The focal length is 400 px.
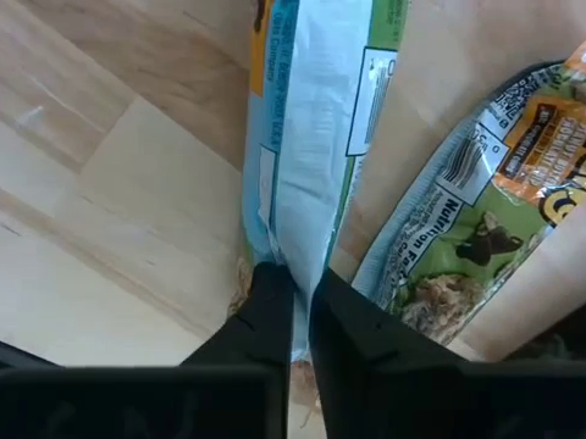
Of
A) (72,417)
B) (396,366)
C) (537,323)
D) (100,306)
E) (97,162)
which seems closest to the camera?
(72,417)

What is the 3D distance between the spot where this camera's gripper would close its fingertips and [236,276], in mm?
28

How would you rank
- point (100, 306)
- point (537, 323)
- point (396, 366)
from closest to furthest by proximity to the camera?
1. point (396, 366)
2. point (100, 306)
3. point (537, 323)

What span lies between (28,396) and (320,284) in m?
0.066

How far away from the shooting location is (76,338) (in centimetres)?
12.8

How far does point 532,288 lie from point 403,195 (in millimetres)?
71

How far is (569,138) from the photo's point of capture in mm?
98

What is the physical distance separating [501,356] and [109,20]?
0.183 metres

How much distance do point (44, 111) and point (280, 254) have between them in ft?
0.219

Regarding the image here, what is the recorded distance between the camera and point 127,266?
0.385 ft

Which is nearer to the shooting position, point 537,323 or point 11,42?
point 11,42

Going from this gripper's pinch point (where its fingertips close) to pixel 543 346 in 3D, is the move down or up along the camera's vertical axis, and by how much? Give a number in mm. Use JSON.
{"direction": "down", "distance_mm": 33}

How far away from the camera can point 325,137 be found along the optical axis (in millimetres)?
86

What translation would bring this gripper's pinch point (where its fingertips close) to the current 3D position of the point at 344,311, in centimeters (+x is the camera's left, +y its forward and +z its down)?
(-0.5, -3.3, -0.1)

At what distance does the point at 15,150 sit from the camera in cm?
9.5

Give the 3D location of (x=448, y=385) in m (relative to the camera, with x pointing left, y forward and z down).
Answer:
(-0.015, 0.040, 0.017)

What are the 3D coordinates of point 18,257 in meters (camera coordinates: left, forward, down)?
(0.080, 0.110, 0.011)

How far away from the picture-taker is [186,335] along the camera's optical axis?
135 mm

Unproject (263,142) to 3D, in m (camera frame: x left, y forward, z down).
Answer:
(0.007, 0.090, -0.017)

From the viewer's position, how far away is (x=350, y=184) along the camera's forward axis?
9.3 cm

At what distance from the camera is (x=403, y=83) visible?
104 mm

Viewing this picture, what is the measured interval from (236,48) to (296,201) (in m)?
0.039

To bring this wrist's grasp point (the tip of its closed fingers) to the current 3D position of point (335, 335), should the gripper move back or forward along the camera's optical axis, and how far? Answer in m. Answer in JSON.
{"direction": "back", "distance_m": 0.034}

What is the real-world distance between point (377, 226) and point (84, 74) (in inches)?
3.55

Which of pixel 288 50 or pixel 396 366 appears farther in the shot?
pixel 288 50

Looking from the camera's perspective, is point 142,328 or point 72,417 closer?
point 72,417

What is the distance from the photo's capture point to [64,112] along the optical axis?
0.305 feet
